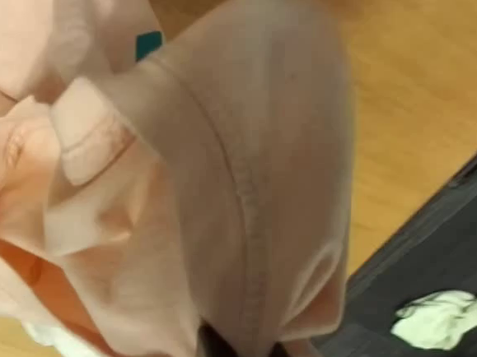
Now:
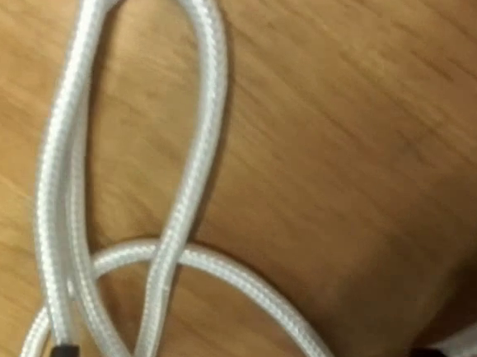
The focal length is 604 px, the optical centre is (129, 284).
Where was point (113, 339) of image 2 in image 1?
out of view
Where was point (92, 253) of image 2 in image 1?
out of view
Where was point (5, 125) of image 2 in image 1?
out of view
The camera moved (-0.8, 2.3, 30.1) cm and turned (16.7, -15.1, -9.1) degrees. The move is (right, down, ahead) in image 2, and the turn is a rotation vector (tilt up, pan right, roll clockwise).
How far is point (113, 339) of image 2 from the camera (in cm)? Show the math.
In image 1: out of view, so can't triangulate
Estimated depth ~ 17.7 cm
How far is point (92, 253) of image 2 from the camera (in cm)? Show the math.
In image 1: out of view, so can't triangulate
Estimated depth ~ 17.4 cm
